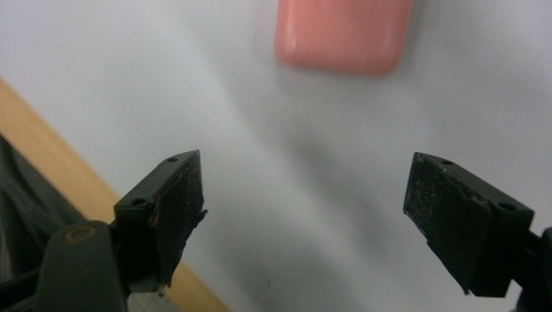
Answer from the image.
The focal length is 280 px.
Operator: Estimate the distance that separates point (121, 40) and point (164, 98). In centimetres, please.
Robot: 3.6 cm
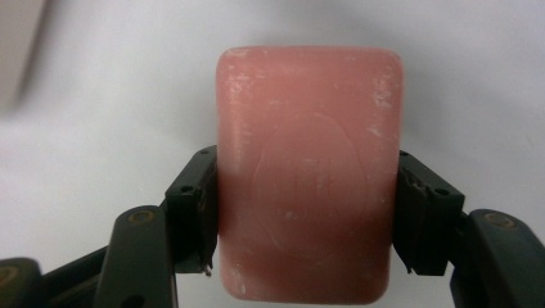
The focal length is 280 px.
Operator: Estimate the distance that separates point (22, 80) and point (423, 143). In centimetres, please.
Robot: 17.2 cm
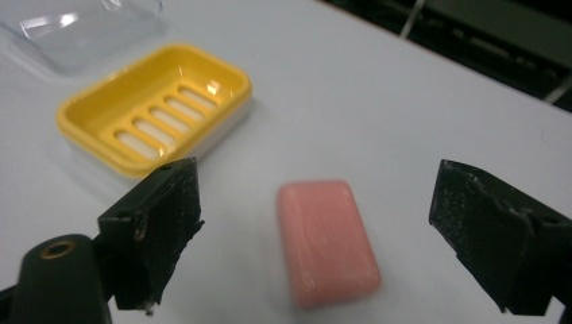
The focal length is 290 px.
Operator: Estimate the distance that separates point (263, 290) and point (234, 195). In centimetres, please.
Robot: 7.2 cm
